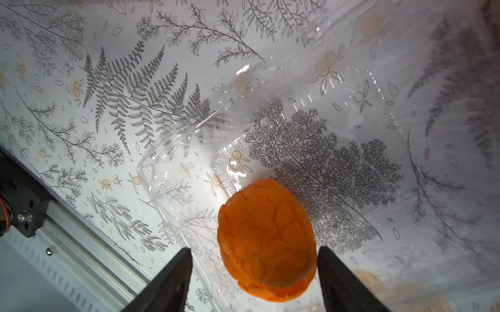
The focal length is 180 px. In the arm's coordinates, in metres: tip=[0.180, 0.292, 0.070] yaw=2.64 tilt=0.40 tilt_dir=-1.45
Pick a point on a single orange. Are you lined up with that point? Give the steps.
Single orange: at (266, 238)
Where the gripper would land: (253, 256)
Offset right in the image ≈ 0.008 m
Offset up in the image ≈ 0.013 m
Image right, in the arm's axes = (cos(yaw), sin(yaw)) = (cos(2.64), sin(2.64)) = (-0.877, 0.481)
Image up, in the arm's axes = (-sin(yaw), cos(yaw)) = (-0.481, -0.877)
Move = offset right × image right + offset up × image up = 0.008 × (-0.877, 0.481) + 0.013 × (-0.481, -0.877) = (-0.013, -0.008) m
New position = tip + move = (0.180, 0.292) + (-0.013, -0.008) = (0.167, 0.284) m
Distance to move = √((-0.013)² + (-0.008)²) = 0.015 m
Lined up (within 0.02 m)? 0.015 < 0.02, so yes
